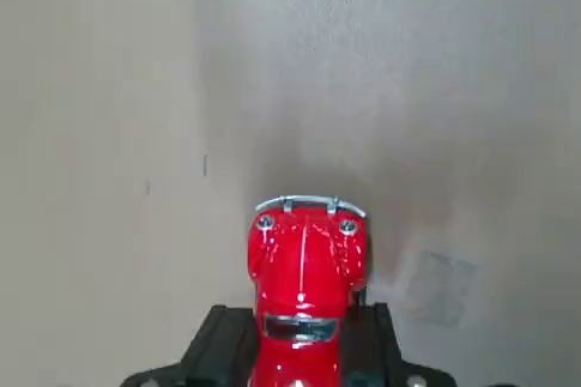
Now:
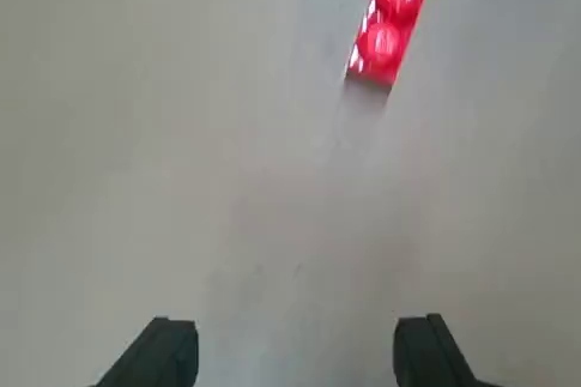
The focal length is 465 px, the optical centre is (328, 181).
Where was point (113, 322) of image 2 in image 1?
out of view
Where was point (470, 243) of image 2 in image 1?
[476, 12]
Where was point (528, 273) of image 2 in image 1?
out of view
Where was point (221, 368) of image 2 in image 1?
[156, 359]
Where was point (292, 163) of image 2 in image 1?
out of view
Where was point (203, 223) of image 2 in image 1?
[41, 149]
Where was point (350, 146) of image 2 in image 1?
out of view
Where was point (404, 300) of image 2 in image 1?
[394, 158]
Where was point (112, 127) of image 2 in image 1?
out of view
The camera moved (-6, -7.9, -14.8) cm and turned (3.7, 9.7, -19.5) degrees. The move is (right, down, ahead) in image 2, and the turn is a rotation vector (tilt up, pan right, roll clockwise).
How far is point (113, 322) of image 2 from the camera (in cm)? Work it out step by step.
Same point in image 1: out of view, so can't triangulate
Depth: about 33.5 cm
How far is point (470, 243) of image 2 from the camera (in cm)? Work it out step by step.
Same point in image 1: (476, 12)
Lens distortion: small
Corrected for the turn = (476, 12) rotated by (-3.7, -9.7, 19.5) degrees = (432, 94)
Shift in y = 94 - 243 = -149 px
Pixels from centre = 94 - 181 = -87 px
Depth = (focal length * move down - pixels from centre * move ahead) / shift = (465 * (-7.9) - (-87) * (-14.8)) / (-149) = (-3673.5 - 1287.6) / (-149) = -4961.1 / (-149) = 33.3 cm
